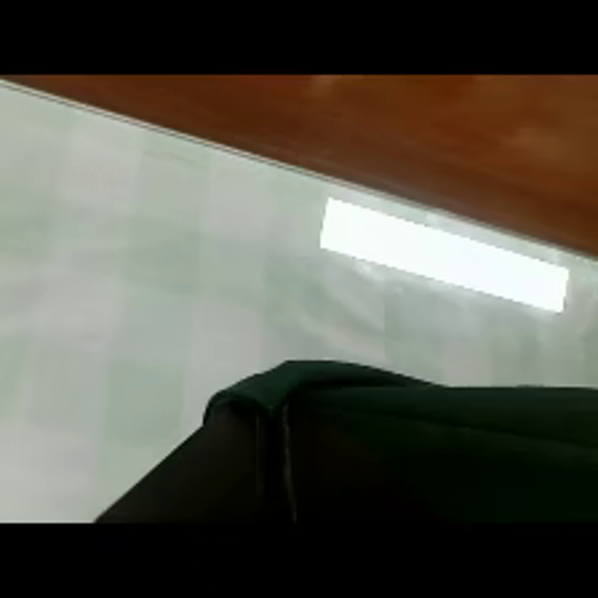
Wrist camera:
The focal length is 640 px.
[INFO] the surface at (57, 230) depth: 33.3 centimetres
[INFO] the surface at (145, 102) depth (from camera): 38.1 centimetres
[INFO] range to the surface at (172, 321): 33.8 centimetres
